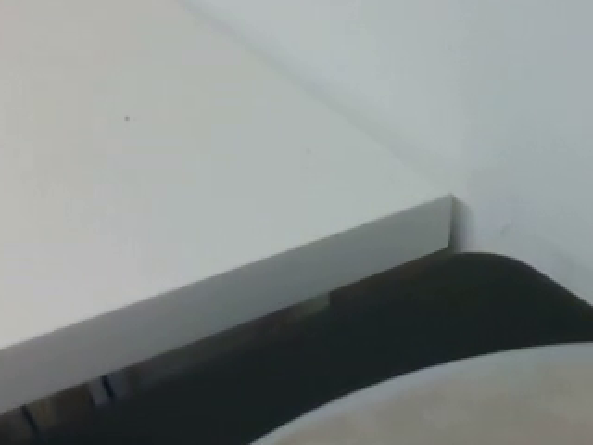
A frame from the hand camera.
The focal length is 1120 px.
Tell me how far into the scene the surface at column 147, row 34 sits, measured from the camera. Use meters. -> 0.795 m
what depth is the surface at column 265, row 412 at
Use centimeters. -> 42.0 cm
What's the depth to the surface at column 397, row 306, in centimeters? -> 47.9 cm
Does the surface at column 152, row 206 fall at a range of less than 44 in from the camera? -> yep
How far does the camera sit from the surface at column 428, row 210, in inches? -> 23.9 in
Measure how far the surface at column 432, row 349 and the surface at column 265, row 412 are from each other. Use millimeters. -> 76 mm
